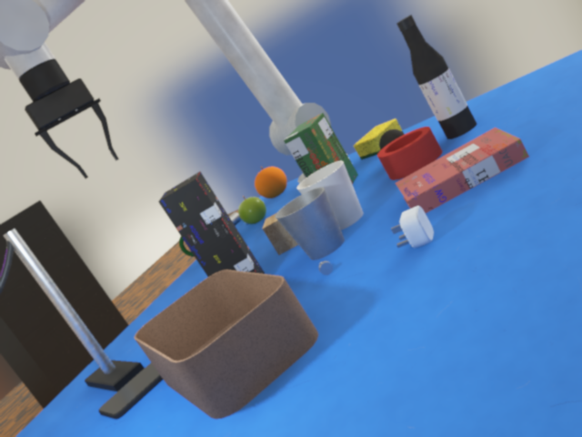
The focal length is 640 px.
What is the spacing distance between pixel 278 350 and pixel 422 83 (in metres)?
0.649

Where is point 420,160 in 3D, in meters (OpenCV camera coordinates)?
(0.224, -0.100, 1.107)

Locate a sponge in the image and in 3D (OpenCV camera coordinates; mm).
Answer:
(373, 138), at (178, -172, 1384)

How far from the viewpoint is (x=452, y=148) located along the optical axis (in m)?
1.123

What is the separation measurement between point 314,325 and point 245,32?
765 millimetres

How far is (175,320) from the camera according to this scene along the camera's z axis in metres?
0.896

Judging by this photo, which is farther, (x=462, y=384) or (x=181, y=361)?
(x=181, y=361)

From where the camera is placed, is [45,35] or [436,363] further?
[45,35]

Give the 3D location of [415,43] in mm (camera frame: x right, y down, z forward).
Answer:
(220, -311, 1139)

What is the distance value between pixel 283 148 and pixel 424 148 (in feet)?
1.327

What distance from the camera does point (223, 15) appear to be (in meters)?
1.303

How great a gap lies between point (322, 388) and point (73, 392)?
593 millimetres

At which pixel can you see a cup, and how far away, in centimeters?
(336, 192), 102.5 centimeters

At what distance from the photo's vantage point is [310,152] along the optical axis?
1.234 meters

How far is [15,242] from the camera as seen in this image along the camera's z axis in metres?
0.935

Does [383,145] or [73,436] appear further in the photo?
[383,145]

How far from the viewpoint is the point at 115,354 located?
1121 mm

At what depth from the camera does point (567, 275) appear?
0.568 m

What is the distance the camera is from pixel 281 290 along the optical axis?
709 mm

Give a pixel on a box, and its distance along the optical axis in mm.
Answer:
(207,228), 974 mm
